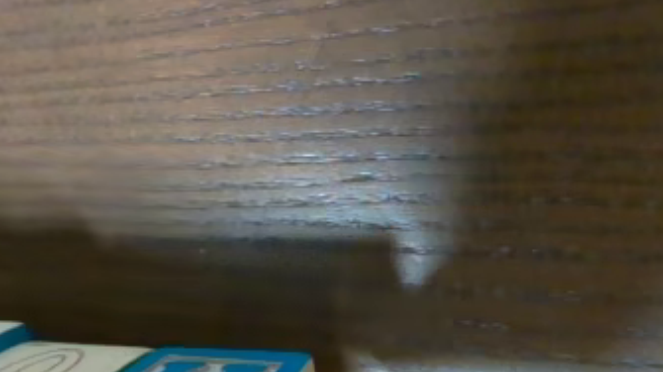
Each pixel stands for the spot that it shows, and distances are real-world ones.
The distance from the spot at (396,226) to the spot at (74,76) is 6.6 centimetres.
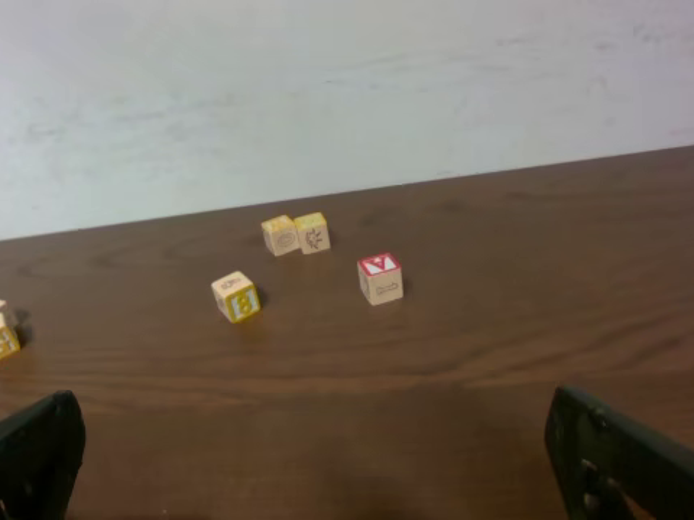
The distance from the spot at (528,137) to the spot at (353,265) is 27.4 centimetres.
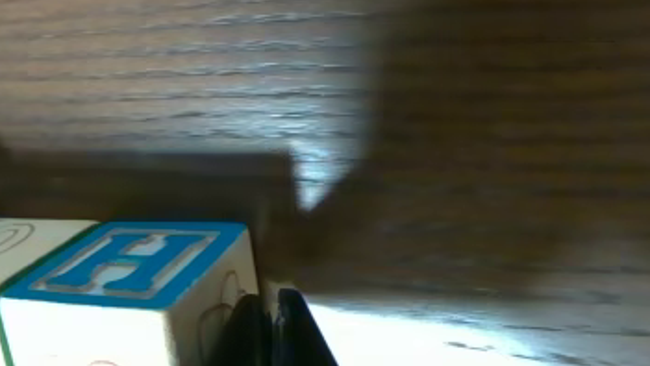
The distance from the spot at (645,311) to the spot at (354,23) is 5.9 centimetres.
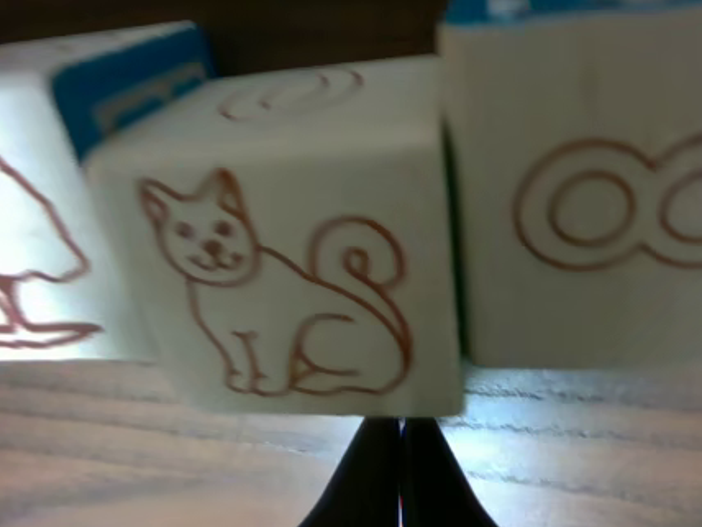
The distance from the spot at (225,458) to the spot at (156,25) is 8.1 centimetres.
